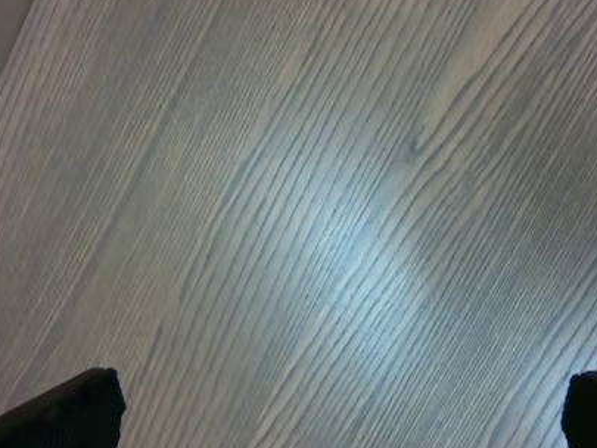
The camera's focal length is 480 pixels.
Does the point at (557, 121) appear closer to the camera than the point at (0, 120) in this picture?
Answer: Yes.
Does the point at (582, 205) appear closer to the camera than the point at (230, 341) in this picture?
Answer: Yes.
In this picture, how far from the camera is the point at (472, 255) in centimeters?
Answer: 37.2 cm.
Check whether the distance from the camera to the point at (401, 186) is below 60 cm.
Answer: Yes.
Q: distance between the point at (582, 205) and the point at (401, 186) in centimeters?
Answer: 14.0 cm.
